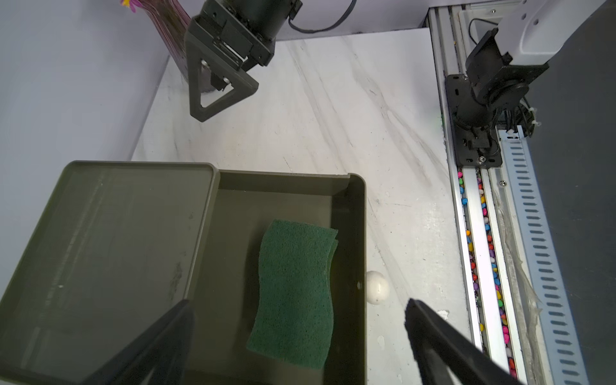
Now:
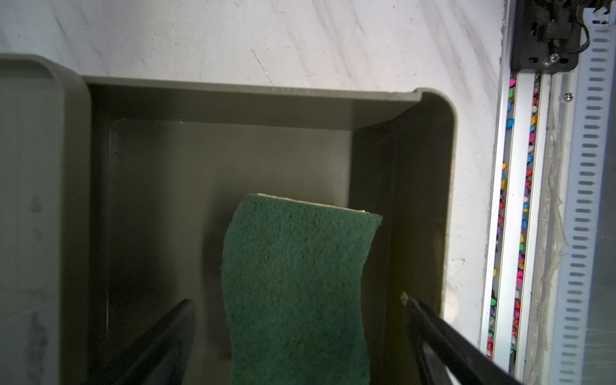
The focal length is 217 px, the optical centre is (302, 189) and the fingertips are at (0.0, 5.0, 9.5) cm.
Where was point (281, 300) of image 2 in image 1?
[286, 268]
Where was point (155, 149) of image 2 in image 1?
[228, 204]
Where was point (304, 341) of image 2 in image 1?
[297, 292]
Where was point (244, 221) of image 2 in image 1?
[272, 230]
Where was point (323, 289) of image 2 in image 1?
[307, 264]
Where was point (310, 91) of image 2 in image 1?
[303, 174]
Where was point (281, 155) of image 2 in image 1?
[293, 208]
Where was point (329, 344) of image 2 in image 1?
[310, 294]
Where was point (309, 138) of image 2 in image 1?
[309, 200]
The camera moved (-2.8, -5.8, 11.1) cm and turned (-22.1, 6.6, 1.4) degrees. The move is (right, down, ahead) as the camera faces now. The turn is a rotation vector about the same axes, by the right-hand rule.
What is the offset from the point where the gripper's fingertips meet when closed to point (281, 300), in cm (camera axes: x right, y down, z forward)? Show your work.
Match in image 1: (286, 268)
Lens distortion: small
With the camera's turn undone = (286, 268) rotated by (22.1, -6.6, -1.4) degrees = (263, 182)
Shift in y = 182 - 300 = -118 px
Pixels from centre = 182 - 189 = -7 px
Depth = (focal length * move down - pixels from centre * move ahead) / shift = (217 * (-5.8) - (-7) * 11.1) / (-118) = (-1258.6 - (-77.7)) / (-118) = -1180.9 / (-118) = 10.0 cm
Right of the camera ~ -1.0 cm
Down from the camera ~ 4.8 cm
Offset = (right, down, depth) - fingertips = (-1.0, 4.8, 10.0) - (0.0, 5.0, 9.5) = (-1.0, -0.2, 0.5) cm
Is that point where the fingertips would close? maybe
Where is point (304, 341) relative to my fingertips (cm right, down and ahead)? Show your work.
Match in image 1: (297, 292)
Lens distortion: small
With the camera's turn undone = (297, 292) rotated by (22.1, -6.6, -1.4) degrees = (275, 202)
Shift in y = 202 - 341 = -139 px
Pixels from centre = 202 - 189 = 13 px
Depth = (focal length * move down - pixels from centre * move ahead) / shift = (217 * (-5.8) - 13 * 11.1) / (-139) = (-1258.6 - 144.3) / (-139) = -1402.9 / (-139) = 10.1 cm
Right of the camera ~ 0.1 cm
Down from the camera ~ 6.6 cm
Offset = (right, down, depth) - fingertips = (0.1, 6.6, 10.1) - (0.0, 5.0, 9.5) = (0.1, 1.6, 0.6) cm
Is that point where the fingertips would close? maybe
